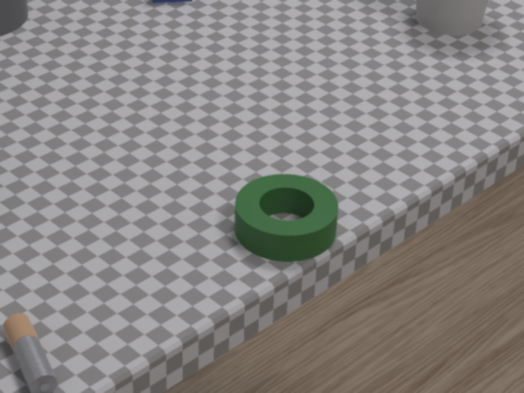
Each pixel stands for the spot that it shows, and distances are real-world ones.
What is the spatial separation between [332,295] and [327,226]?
1.28m

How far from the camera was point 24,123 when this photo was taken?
0.85m

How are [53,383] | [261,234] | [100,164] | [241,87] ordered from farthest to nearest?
1. [241,87]
2. [100,164]
3. [261,234]
4. [53,383]

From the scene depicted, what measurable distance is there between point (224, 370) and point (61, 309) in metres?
1.19

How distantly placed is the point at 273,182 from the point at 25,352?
0.629 feet

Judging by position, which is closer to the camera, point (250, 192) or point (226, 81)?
point (250, 192)

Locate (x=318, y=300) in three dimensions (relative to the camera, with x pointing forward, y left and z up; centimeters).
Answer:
(200.8, -8.7, -15.8)

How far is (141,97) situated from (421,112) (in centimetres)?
18.8

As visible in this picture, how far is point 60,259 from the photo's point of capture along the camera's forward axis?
0.74m

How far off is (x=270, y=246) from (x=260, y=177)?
0.181 feet

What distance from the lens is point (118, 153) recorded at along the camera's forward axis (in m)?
0.83

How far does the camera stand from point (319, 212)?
29.67 inches

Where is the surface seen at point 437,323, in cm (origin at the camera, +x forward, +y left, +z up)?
(197.3, -26.3, -19.1)

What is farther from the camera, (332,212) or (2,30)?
(2,30)

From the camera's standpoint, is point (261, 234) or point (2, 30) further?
point (2, 30)

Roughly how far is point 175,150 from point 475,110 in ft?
0.68

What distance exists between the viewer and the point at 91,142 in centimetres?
83.8

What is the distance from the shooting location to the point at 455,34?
96.5cm

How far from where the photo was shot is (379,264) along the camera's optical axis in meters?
2.08

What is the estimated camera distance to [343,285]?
2038mm

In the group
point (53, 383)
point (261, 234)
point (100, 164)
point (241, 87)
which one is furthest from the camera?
point (241, 87)

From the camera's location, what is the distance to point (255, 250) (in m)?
0.75

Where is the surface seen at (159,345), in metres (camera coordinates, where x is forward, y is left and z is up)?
(0.687, 0.054, -0.078)
